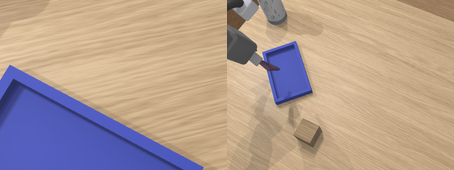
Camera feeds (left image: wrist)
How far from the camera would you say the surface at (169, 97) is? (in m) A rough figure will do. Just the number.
0.27

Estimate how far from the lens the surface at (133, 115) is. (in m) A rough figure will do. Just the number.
0.26

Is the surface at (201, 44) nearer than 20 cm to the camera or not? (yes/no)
No

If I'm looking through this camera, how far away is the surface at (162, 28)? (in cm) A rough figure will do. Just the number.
28

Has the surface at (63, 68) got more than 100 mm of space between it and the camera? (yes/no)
Yes

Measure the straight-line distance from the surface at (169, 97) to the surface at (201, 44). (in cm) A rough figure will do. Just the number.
5

